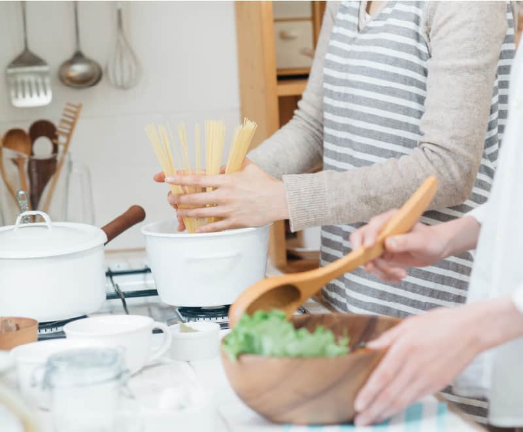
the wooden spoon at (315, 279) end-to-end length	0.32 m
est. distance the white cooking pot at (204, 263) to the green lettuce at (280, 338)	0.53 m
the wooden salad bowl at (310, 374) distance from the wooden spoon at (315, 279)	0.17 m
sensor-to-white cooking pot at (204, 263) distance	2.02 m
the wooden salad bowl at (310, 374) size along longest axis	0.21 m
